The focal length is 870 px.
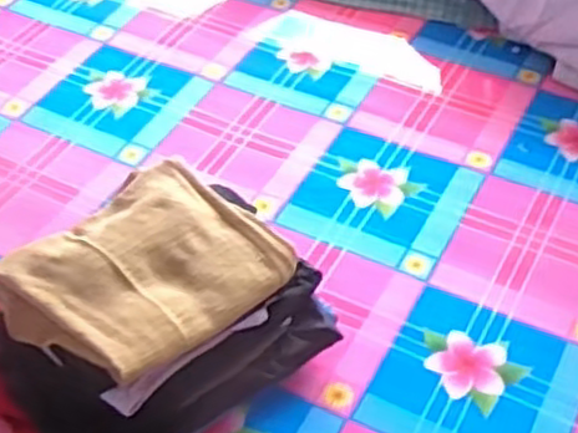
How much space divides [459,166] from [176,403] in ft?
1.990

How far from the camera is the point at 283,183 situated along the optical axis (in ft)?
4.305

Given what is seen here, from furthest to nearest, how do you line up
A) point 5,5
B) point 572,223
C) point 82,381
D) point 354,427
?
point 5,5
point 572,223
point 354,427
point 82,381

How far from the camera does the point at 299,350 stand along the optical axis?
105.5 centimetres

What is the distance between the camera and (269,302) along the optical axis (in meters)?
0.967

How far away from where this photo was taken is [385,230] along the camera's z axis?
49.06 inches

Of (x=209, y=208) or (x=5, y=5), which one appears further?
(x=5, y=5)

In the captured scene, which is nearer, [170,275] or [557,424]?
[170,275]

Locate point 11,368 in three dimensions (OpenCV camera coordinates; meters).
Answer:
(-0.311, 0.171, 0.945)

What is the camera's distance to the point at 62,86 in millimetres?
1429

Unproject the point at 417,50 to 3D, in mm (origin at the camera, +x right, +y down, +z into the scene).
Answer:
(219, -283, 1541)

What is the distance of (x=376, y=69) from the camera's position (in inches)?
59.11

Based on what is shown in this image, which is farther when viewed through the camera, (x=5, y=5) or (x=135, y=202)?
(x=5, y=5)

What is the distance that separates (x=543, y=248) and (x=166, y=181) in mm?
538

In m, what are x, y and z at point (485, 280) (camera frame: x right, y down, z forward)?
(0.260, 0.086, 1.179)

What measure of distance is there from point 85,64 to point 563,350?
88.4 cm

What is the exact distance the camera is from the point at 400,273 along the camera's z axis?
1.186m

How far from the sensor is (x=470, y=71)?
59.13 inches

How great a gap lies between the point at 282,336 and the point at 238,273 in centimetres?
12.7

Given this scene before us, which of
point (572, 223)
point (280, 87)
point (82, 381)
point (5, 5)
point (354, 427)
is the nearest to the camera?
point (82, 381)

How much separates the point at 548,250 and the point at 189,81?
630mm

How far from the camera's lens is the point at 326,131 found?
4.563 ft

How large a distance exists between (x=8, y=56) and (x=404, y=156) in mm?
709
